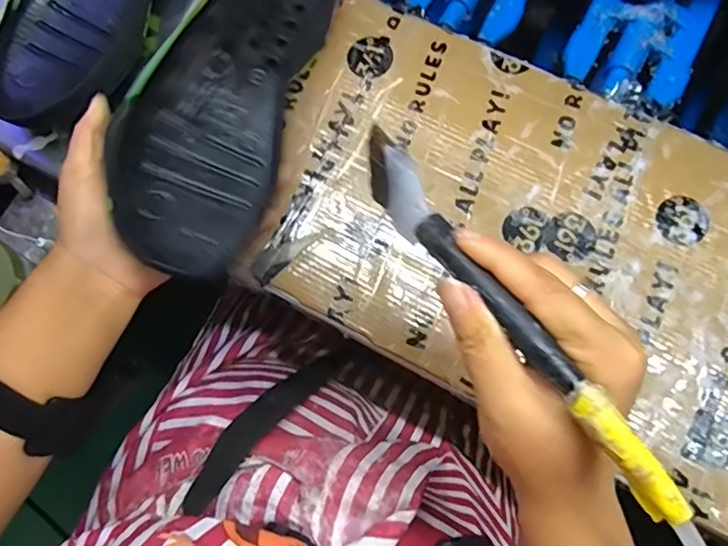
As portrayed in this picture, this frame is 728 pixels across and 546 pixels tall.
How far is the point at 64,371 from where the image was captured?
31.2 cm

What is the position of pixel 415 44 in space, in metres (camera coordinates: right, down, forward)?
(0.038, -0.172, 0.410)

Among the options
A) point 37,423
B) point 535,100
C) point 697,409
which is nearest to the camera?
point 37,423

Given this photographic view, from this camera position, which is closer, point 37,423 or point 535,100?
point 37,423

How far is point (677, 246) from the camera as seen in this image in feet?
1.236

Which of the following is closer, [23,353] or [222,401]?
[23,353]

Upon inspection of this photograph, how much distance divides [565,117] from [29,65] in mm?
399

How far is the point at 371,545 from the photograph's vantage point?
330 millimetres

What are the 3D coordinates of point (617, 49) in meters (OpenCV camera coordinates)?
(0.205, -0.182, 0.451)

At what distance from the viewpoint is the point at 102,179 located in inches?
12.31

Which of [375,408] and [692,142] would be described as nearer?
[692,142]

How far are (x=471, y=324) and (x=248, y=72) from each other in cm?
24.5

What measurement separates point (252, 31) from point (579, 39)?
26.4 cm

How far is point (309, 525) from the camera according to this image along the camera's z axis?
1.115 ft

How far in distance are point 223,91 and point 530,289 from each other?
0.247 metres

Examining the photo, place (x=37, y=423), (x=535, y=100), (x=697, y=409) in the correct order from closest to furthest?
(x=37, y=423), (x=697, y=409), (x=535, y=100)

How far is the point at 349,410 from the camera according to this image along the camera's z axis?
436 mm

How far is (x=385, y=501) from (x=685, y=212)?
0.275m

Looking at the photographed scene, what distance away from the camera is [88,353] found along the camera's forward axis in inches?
12.52

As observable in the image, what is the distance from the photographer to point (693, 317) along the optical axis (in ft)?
1.212

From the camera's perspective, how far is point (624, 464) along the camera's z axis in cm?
19.4

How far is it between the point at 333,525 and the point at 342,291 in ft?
0.481

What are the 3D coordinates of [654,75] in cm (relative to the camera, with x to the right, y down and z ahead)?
(23.3, -15.9, 44.8)
